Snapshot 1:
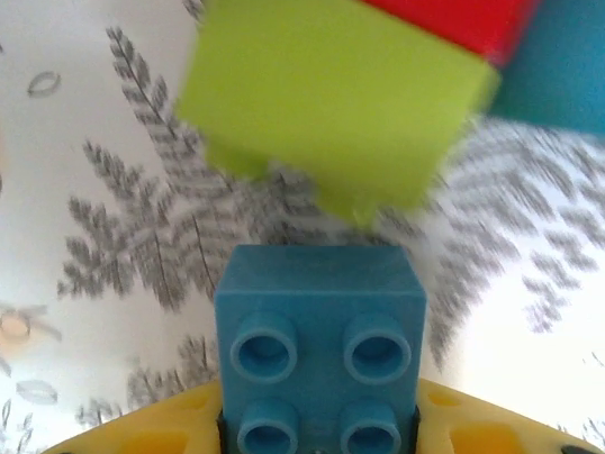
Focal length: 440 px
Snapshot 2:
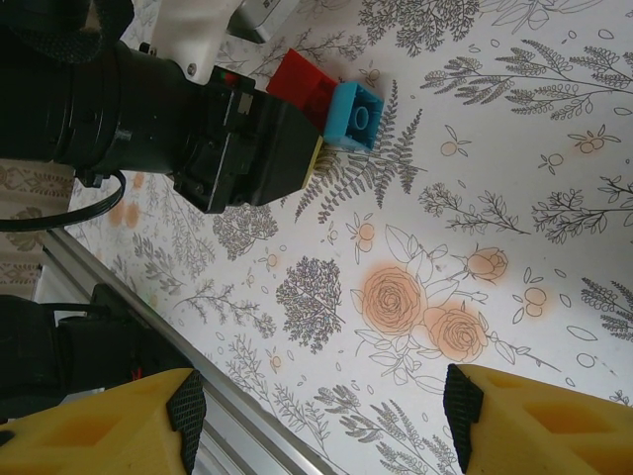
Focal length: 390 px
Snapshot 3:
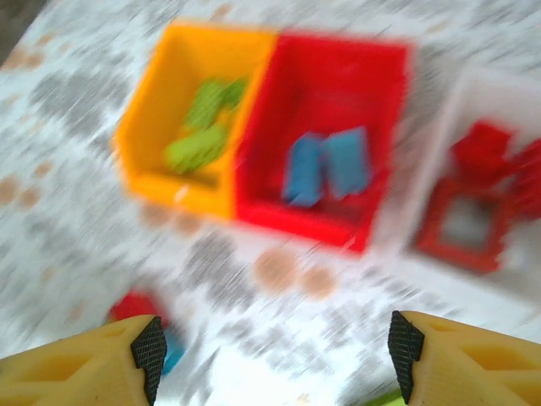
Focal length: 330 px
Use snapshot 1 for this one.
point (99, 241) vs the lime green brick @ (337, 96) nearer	lime green brick @ (337, 96)
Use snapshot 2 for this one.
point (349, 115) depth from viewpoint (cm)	21.6
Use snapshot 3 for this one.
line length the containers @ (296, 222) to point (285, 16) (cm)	28.1
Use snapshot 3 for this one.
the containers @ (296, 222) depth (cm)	28.0
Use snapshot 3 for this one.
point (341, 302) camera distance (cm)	29.4
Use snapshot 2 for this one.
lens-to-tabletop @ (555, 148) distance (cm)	17.9
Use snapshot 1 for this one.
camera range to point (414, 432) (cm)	7.0
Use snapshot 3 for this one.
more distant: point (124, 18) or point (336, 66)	point (124, 18)
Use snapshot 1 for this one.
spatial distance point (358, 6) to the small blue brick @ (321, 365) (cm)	4.9
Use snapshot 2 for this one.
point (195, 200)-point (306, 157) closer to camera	point (195, 200)
